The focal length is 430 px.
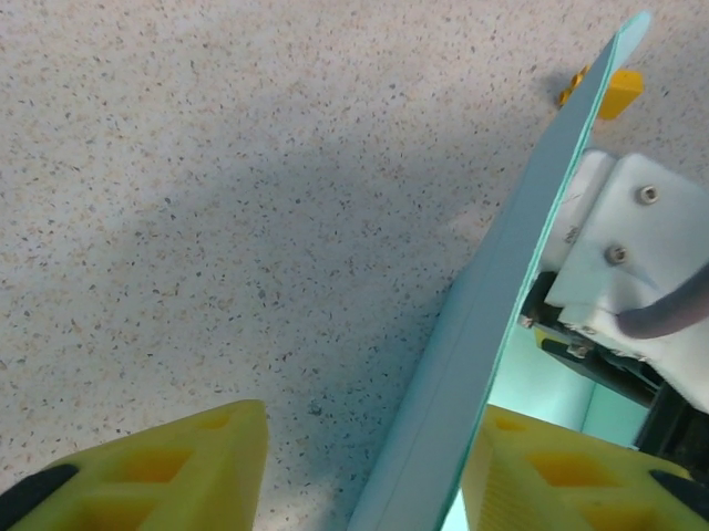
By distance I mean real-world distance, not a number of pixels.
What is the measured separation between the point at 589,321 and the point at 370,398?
0.159 m

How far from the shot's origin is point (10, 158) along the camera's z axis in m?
0.265

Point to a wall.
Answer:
(499, 278)

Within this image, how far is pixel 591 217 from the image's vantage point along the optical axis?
0.407ft

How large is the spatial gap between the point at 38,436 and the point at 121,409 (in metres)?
0.042

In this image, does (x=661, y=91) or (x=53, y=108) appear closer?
(x=53, y=108)

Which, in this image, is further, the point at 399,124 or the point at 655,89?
the point at 655,89

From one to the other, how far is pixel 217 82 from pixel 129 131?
6.7cm

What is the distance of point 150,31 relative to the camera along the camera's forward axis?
11.84 inches

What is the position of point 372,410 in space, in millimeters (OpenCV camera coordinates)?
(10, 81, 238)

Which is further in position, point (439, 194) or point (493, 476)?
point (439, 194)

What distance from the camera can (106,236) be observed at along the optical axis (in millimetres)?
255

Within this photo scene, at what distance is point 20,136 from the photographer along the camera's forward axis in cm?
27.0

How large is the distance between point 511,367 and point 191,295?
0.189 metres

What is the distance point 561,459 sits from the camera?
0.069m

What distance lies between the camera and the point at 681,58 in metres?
0.332

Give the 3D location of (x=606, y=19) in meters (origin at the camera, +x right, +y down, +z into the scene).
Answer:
(0.200, -0.195, 0.338)

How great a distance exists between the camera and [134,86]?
28.7 cm
